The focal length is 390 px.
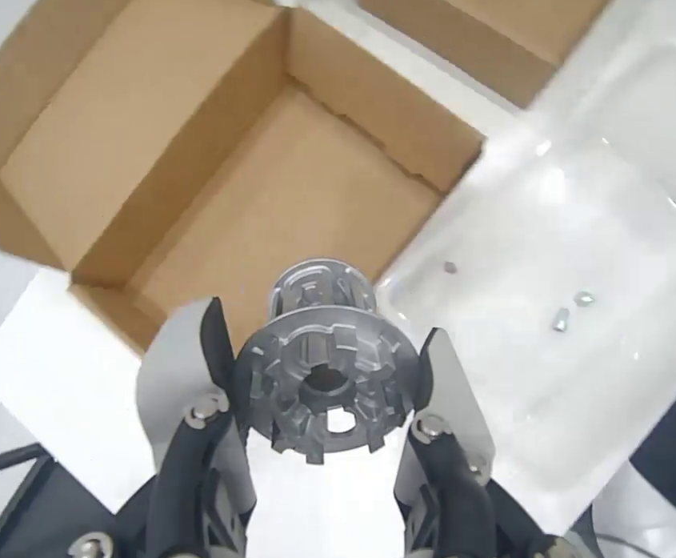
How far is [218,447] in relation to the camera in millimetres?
84

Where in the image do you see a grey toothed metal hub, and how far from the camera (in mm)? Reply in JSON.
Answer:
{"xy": [320, 382], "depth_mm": 121}

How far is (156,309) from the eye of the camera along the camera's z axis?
38.4cm

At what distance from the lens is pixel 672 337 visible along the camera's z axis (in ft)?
1.211

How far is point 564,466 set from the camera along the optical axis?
0.354m

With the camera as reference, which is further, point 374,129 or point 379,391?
point 374,129

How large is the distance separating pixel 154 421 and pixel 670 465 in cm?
78.2

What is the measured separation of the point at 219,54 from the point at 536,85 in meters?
0.294

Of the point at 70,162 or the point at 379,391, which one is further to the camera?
the point at 70,162

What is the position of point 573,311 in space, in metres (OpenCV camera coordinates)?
(0.223, 0.031, 0.378)

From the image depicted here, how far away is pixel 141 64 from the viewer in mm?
417

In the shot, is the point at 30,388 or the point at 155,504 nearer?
the point at 155,504

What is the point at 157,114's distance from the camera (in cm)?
39.5

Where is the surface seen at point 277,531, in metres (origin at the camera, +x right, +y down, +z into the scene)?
(-0.060, 0.254, 0.351)

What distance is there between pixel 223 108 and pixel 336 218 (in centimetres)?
15.0

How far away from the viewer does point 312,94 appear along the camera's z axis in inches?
16.43

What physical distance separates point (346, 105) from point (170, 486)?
38.8 cm

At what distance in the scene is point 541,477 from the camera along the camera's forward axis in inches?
13.94
